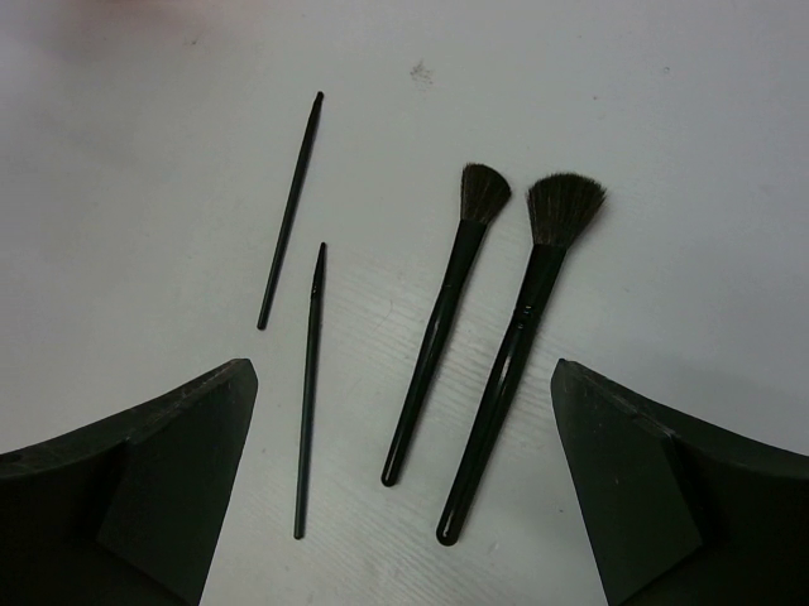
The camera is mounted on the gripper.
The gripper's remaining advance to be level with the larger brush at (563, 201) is 12.0 cm.
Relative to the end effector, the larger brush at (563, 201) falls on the right.
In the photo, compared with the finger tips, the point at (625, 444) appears lower.
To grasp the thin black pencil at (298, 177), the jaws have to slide left.
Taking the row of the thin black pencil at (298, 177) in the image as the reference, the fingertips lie below it.
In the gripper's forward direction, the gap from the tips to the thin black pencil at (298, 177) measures 18.0 cm.
